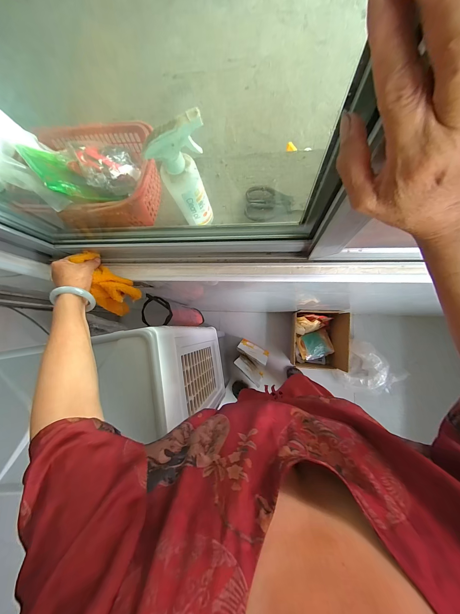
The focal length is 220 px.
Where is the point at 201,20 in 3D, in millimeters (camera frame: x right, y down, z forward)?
(-191, -1932, 1518)

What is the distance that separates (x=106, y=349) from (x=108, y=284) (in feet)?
0.455

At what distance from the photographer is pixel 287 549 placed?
0.171 metres

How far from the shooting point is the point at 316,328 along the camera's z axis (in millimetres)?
1246

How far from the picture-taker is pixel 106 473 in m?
0.232

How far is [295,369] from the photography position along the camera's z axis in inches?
52.69

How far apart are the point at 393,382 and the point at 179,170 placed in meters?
1.430

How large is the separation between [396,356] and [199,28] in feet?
8.081

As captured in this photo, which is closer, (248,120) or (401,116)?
(401,116)

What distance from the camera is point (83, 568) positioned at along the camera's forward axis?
16.4cm

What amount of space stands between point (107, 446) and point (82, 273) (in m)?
0.313

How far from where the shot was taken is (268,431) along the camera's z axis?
0.965ft

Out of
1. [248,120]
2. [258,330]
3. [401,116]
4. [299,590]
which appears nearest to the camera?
[401,116]

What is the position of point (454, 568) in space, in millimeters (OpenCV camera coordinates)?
(155, 180, 155)

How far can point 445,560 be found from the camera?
15.9cm

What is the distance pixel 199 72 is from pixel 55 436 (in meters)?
2.420

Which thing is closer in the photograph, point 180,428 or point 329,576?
point 329,576

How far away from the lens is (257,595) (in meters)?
0.149

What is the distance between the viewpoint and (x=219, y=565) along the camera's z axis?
0.535 feet

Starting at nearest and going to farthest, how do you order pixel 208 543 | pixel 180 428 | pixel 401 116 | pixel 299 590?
pixel 401 116 → pixel 299 590 → pixel 208 543 → pixel 180 428

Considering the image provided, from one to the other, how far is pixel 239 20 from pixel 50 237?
249.9cm

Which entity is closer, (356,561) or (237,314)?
(356,561)

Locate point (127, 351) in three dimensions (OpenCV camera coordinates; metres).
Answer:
(-0.213, 0.093, 0.468)
